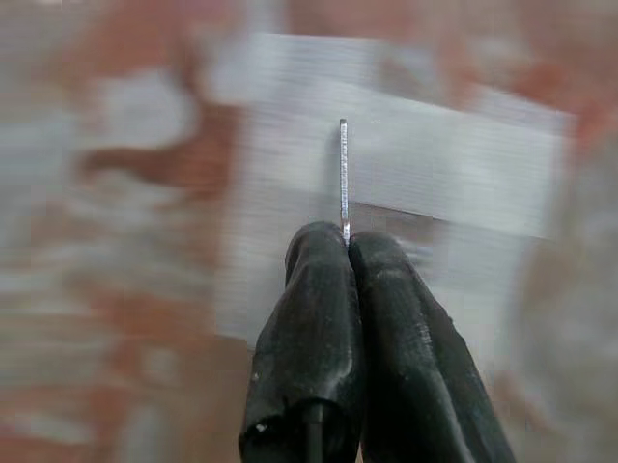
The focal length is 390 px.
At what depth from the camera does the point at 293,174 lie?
0.119 meters

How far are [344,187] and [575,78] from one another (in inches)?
3.13

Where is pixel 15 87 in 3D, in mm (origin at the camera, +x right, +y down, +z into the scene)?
(-79, -38, 107)

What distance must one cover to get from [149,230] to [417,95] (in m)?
0.091

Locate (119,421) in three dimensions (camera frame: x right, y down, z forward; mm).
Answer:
(-64, 67, 134)

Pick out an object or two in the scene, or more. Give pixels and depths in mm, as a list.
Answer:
- thin metal hook [343, 177]: 120 mm

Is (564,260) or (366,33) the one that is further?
(564,260)

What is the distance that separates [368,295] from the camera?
0.067 meters

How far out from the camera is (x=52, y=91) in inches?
4.25

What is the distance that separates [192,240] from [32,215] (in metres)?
0.047

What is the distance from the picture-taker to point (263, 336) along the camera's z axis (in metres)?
0.064

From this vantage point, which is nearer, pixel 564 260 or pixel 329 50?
pixel 329 50

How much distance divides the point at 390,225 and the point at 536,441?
11.1 centimetres

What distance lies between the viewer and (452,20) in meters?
0.113

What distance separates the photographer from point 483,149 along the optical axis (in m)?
0.122

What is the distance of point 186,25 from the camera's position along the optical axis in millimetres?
107

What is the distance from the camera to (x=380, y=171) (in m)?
0.121
